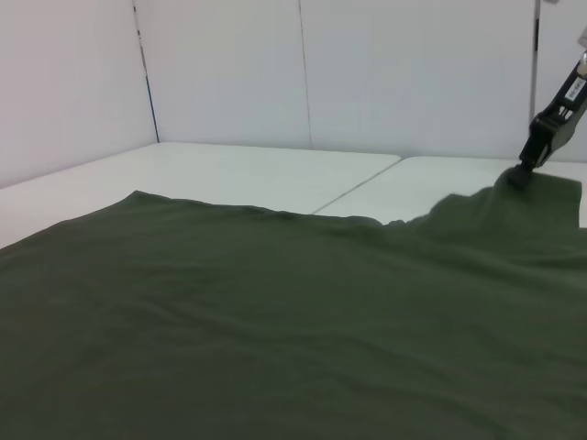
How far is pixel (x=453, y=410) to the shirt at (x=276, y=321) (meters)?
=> ~0.159 m.
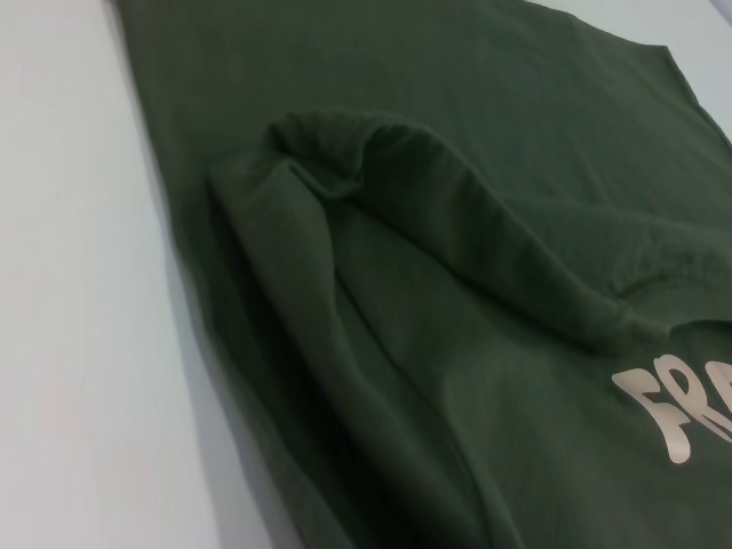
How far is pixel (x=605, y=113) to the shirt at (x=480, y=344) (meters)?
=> ~0.276 m.
